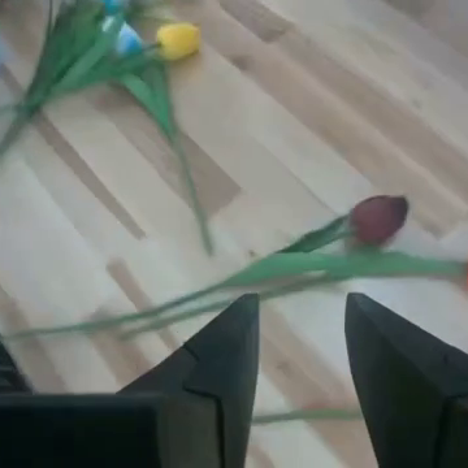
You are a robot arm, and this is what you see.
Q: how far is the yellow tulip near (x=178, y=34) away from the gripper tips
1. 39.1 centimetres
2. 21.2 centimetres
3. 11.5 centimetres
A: 1
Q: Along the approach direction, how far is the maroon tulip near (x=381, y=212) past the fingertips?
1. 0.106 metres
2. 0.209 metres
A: 2
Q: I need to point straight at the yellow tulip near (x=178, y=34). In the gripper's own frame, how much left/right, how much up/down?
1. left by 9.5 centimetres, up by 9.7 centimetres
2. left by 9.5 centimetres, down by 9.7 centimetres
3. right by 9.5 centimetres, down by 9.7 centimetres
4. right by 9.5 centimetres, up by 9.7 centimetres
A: 1
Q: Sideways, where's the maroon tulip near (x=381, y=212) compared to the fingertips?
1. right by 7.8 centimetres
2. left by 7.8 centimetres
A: 1
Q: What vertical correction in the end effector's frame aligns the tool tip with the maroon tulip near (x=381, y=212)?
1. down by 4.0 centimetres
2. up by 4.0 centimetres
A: 1
